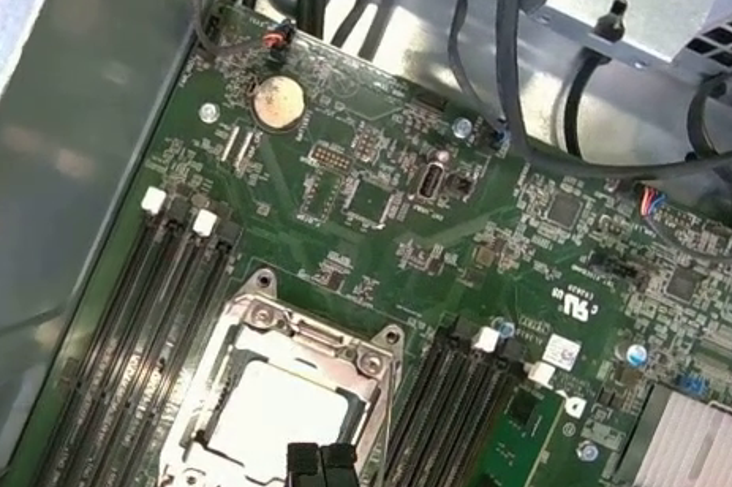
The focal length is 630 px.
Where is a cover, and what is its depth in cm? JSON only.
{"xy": [313, 347], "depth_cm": 24.4}
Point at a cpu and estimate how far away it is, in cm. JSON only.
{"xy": [267, 419], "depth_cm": 24.1}
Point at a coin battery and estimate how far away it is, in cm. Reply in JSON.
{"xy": [280, 100], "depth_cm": 24.2}
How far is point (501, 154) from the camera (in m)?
0.251
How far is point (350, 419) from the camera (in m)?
0.242
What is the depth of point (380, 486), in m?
0.246
